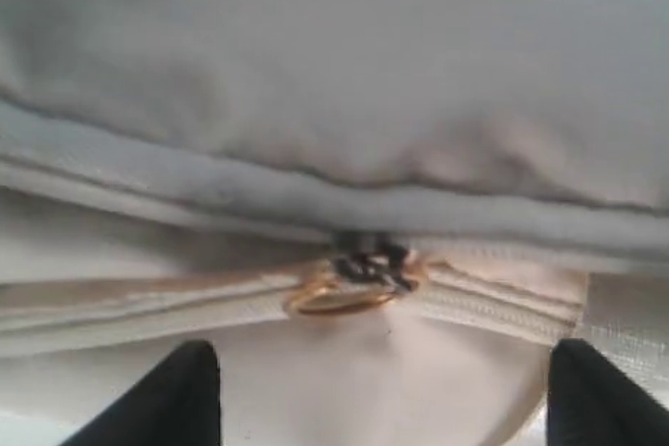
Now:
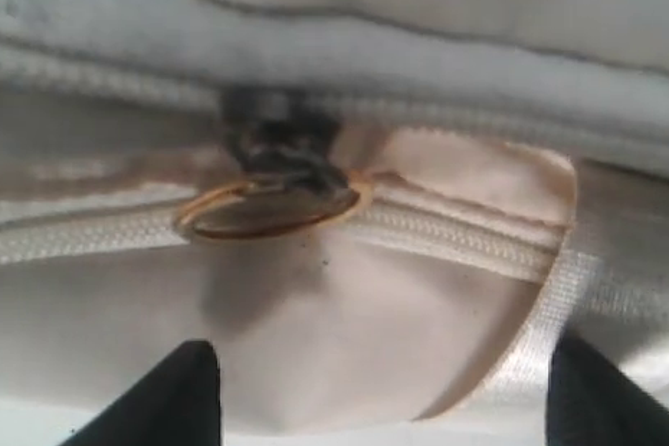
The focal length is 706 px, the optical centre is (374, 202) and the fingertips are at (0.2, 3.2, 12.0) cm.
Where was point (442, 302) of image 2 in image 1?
[484, 364]
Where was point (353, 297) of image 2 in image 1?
[410, 358]
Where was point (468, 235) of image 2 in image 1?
[503, 310]
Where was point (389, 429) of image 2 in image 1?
out of view
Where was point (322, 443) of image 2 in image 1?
out of view
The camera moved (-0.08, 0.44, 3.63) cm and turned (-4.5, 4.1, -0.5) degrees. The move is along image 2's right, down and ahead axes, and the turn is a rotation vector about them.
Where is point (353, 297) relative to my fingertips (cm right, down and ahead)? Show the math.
In image 1: (410, 358)
Lens distortion: small
With the camera's turn undone = (410, 358) rotated by (4.5, -4.1, 0.5) degrees = (358, 301)
Disparity in x = 358 - 353 = 5 px, too small to triangulate
Estimated depth: about 12.5 cm
Right of the camera = (x - centre x) * depth / focal length = (353 - 374) * 12.5 / 706 = -0.4 cm
Down from the camera = (y - centre y) * depth / focal length = (297 - 202) * 12.5 / 706 = 1.7 cm
Offset = (right, down, depth) - fingertips = (-0.4, 1.7, 12.5) - (0.2, 3.2, 12.0) = (-0.6, -1.5, 0.5) cm
Is that point where the fingertips would close? maybe
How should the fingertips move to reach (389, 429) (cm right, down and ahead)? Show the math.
In image 1: out of view, so can't triangulate
Estimated depth: about 28.0 cm
Right of the camera = (x - centre x) * depth / focal length = (389 - 374) * 28.0 / 706 = 0.6 cm
Down from the camera = (y - centre y) * depth / focal length = (429 - 202) * 28.0 / 706 = 9.0 cm
Offset = (right, down, depth) - fingertips = (0.6, 9.0, 28.0) - (0.2, 3.2, 12.0) = (0.4, 5.8, 16.0) cm
Is that point where the fingertips would close? no
